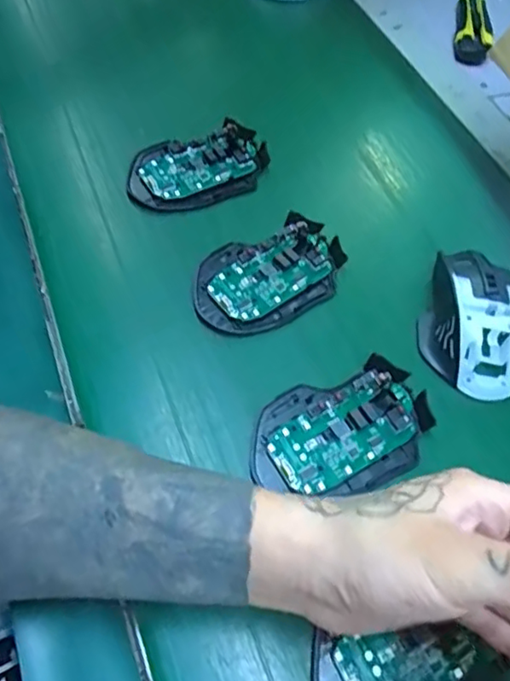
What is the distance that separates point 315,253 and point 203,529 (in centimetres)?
23.1

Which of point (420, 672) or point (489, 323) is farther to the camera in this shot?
point (489, 323)

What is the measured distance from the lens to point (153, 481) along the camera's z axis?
262mm

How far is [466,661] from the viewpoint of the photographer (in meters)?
0.300

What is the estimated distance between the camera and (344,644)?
0.298 m

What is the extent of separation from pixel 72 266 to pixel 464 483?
45.7cm

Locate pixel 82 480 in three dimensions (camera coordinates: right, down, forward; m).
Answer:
(-0.076, 0.061, 0.262)

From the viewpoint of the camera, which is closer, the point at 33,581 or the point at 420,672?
the point at 33,581

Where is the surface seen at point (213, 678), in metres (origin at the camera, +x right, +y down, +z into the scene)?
(-0.020, 0.163, 0.293)

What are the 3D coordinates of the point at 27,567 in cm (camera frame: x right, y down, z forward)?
(-9.8, 9.7, 25.9)

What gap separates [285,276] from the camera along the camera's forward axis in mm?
416

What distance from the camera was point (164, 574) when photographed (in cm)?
25.7

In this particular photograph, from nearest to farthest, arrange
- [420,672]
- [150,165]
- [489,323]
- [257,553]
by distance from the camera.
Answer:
[257,553] → [420,672] → [489,323] → [150,165]

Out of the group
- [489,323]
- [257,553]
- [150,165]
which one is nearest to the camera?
[257,553]

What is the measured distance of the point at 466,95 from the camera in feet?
1.894

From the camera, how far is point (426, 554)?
0.710ft

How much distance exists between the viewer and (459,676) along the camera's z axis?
0.295 metres

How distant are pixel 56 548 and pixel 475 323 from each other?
0.285 m

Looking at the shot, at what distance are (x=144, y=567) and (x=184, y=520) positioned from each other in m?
0.029

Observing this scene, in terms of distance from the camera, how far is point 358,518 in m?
0.236

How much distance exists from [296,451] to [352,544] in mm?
117

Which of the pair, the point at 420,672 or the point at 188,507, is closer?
the point at 188,507

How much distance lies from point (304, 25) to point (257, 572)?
693 mm
